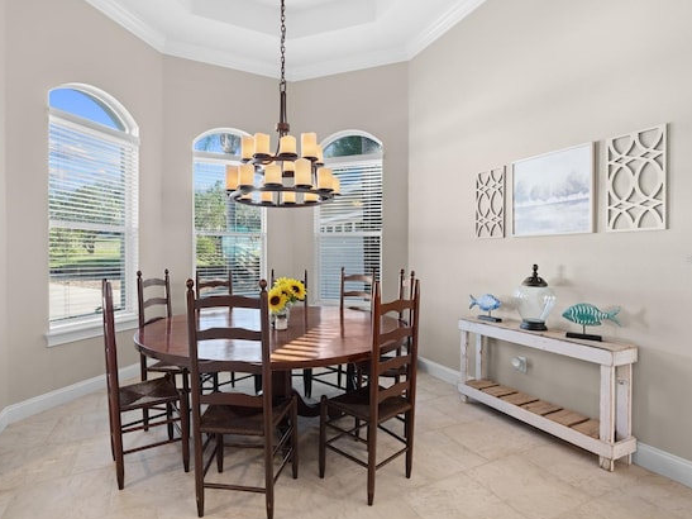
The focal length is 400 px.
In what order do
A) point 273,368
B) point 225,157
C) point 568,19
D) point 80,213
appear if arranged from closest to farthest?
point 273,368 → point 568,19 → point 80,213 → point 225,157

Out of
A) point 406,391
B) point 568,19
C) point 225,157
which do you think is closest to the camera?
point 406,391

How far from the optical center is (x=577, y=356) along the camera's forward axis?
2.57 meters

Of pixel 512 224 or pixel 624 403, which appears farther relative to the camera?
pixel 512 224

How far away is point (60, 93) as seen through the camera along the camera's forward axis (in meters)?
3.33

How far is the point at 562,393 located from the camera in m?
2.95

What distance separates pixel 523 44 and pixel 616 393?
266 cm

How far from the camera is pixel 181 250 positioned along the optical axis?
14.6ft

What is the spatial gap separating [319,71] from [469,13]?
6.08ft

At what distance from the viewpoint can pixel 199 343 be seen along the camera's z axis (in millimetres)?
2340

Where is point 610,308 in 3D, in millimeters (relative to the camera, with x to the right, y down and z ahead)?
(1687, 312, 2629)

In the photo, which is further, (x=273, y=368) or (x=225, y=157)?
(x=225, y=157)

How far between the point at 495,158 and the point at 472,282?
1.13 meters

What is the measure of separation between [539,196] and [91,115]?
13.2 ft

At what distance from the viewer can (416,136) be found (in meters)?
4.44

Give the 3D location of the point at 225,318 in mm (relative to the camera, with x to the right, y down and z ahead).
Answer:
(-940, 458, 3038)

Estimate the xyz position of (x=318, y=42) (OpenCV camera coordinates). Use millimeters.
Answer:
(-319, -2422, 4411)

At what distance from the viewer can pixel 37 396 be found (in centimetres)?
309

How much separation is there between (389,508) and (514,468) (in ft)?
2.95

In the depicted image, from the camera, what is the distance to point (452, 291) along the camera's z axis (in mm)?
4011

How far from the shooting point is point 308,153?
2753 mm

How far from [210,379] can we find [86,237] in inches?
69.9
